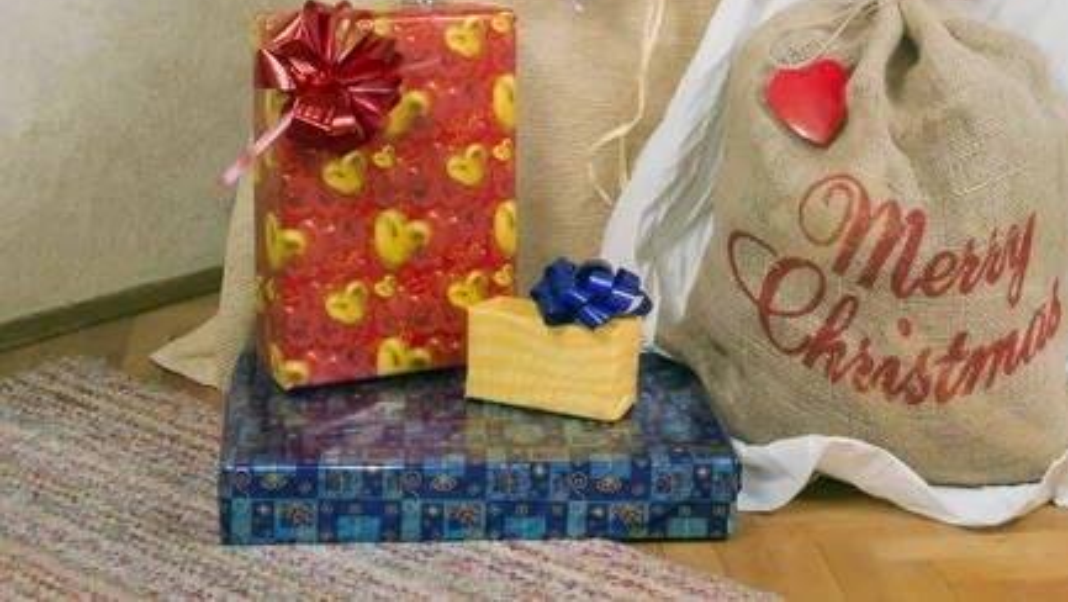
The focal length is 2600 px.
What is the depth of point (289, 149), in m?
2.043
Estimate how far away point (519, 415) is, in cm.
203.3
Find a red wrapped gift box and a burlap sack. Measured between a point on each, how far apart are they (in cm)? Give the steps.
Red wrapped gift box: at (390, 208), depth ≈ 208.6 cm
Burlap sack: at (921, 146), depth ≈ 208.6 cm
Difference in the image plane ≈ 42.8 cm
Depth difference = 208.6 − 208.6 = 0.0 cm
Total distance = √(difference in the image plane² + depth difference²) = √(42.8² + 0.0²) = 42.8 cm
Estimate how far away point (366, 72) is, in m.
2.030
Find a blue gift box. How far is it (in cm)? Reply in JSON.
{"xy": [467, 465], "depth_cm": 194.8}
